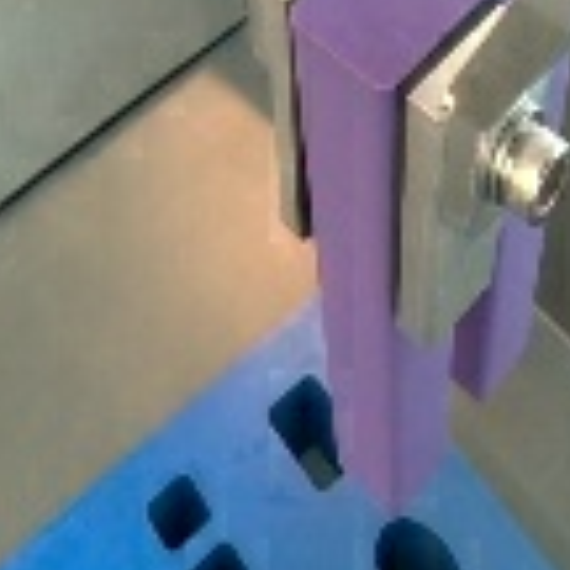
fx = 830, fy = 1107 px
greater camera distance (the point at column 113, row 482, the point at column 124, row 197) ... The point at column 124, row 197.
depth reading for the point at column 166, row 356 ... 47.1 cm.
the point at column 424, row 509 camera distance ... 36.0 cm.
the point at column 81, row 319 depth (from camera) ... 48.7 cm.
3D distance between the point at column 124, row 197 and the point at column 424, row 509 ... 26.2 cm.
